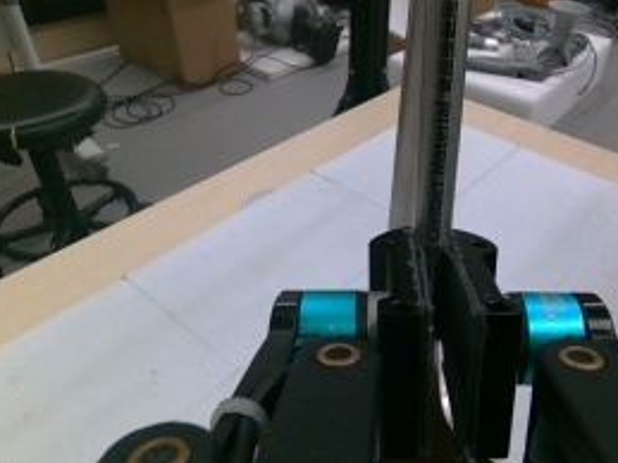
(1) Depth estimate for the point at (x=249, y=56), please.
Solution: Roughly 250.9 cm
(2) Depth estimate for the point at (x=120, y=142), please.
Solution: Roughly 196.0 cm
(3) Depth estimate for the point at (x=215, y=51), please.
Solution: Roughly 231.0 cm
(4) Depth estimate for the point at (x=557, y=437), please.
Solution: Roughly 6.2 cm
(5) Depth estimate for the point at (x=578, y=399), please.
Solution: Roughly 5.9 cm
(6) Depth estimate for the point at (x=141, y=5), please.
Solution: Roughly 222.7 cm
